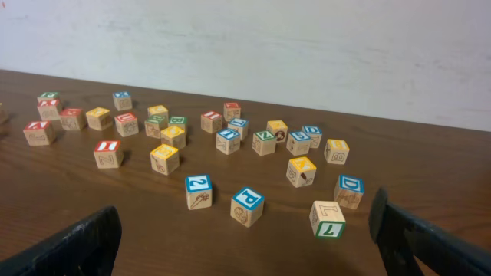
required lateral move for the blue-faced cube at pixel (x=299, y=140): right
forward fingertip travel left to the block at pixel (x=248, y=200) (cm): 16.3
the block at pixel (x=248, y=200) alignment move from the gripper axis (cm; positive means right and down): (0.5, 11.8)
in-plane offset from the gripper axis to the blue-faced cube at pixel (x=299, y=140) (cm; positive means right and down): (9.3, 10.9)
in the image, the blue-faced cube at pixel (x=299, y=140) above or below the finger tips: above
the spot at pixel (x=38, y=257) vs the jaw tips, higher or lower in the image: lower
